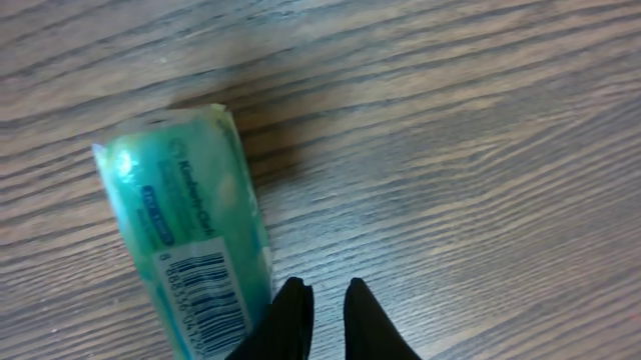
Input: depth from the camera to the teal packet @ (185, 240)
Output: The estimated depth of the teal packet @ (185, 240) from the camera is 7.7 centimetres.
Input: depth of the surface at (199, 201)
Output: The estimated depth of the surface at (199, 201) from the camera is 7.6 centimetres.
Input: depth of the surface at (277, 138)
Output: The estimated depth of the surface at (277, 138) from the camera is 12.1 centimetres.
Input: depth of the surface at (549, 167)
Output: The estimated depth of the surface at (549, 167) from the camera is 14.1 centimetres.
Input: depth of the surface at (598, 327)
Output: The estimated depth of the surface at (598, 327) from the camera is 17.7 centimetres.
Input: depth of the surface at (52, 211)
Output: The estimated depth of the surface at (52, 211) from the camera is 11.7 centimetres.
